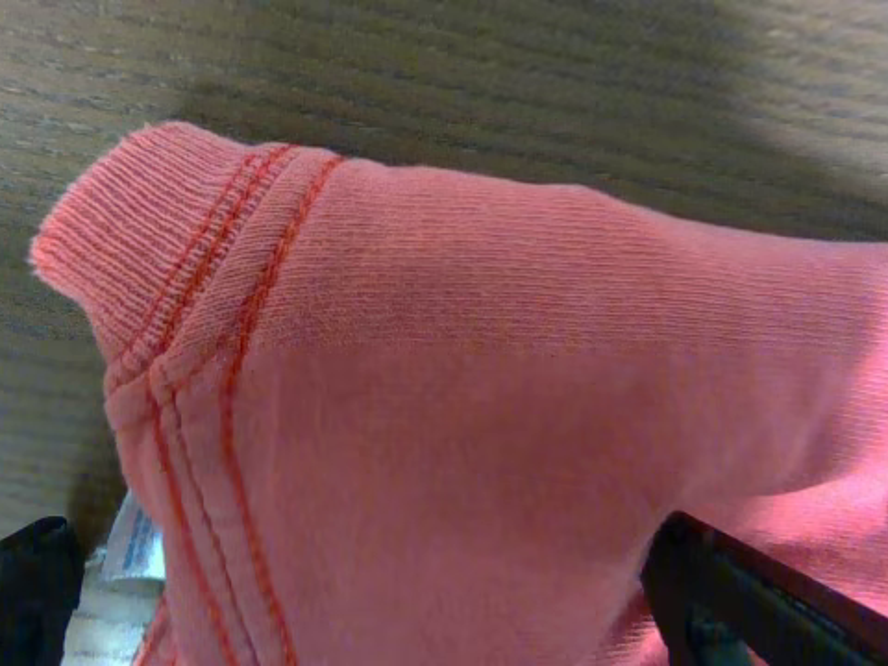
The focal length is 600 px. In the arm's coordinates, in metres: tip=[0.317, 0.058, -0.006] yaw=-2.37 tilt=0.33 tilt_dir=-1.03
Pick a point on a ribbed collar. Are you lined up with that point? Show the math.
Ribbed collar: pixel (167, 234)
Going straight down, the gripper lands at: (356, 547)
Error right in the image: about -0.027 m
Error up in the image: about 0.048 m
Image right, in the arm's axes = (cos(yaw), sin(yaw)) = (cos(-2.37), sin(-2.37)) = (-0.717, -0.697)
Image up, in the arm's axes = (-sin(yaw), cos(yaw)) = (0.697, -0.717)
Move = error right * image right + error up * image up = -0.027 * (-0.717, -0.697) + 0.048 * (0.697, -0.717) = (0.053, -0.016) m
Goal = tip + move = (0.317, 0.058) + (0.053, -0.016) = (0.370, 0.042) m
Length of the move = sqrt(0.053^2 + (-0.016)^2) = 0.055 m
Lined up (within 0.02 m)? 0.055 >= 0.02, so no
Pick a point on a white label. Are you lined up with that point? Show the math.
White label: pixel (130, 544)
Going straight down, the gripper lands at: (356, 547)
Error right in the image: about -0.035 m
Error up in the image: about 0.000 m
Image right, in the arm's axes = (cos(yaw), sin(yaw)) = (cos(-2.37), sin(-2.37)) = (-0.717, -0.697)
Image up, in the arm's axes = (-sin(yaw), cos(yaw)) = (0.697, -0.717)
Move = error right * image right + error up * image up = -0.035 * (-0.717, -0.697) + 0.000 * (0.697, -0.717) = (0.025, 0.024) m
Goal = tip + move = (0.317, 0.058) + (0.025, 0.024) = (0.342, 0.082) m
Length of the move = sqrt(0.025^2 + 0.024^2) = 0.035 m
Lined up (within 0.02 m)? 0.035 >= 0.02, so no
